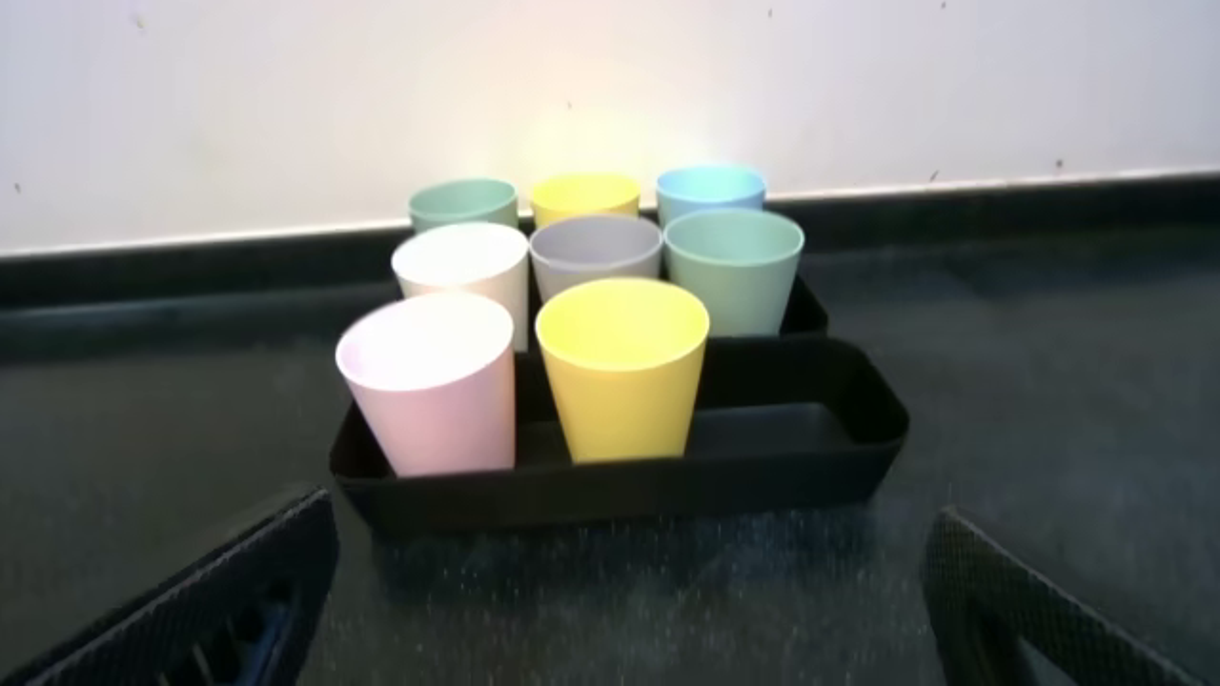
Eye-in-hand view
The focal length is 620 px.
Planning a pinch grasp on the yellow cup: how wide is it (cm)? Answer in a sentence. The yellow cup has a width of 6.5 cm.
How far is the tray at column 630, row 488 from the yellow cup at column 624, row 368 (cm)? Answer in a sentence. The estimated distance from the yellow cup to the tray is 6.3 cm.
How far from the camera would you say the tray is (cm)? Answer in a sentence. The tray lies at roughly 27.8 cm from the camera.
